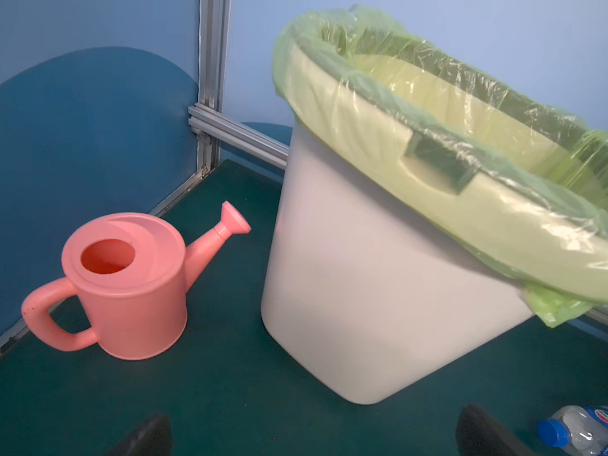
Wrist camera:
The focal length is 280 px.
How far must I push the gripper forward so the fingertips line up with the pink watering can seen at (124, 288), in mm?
140
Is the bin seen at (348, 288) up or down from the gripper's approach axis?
down
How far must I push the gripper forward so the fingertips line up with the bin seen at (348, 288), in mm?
132
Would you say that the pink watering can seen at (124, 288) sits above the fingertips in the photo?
yes
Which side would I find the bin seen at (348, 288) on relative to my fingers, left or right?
right
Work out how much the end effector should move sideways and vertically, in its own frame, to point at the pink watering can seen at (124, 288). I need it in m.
left by 0.150, then down by 0.036
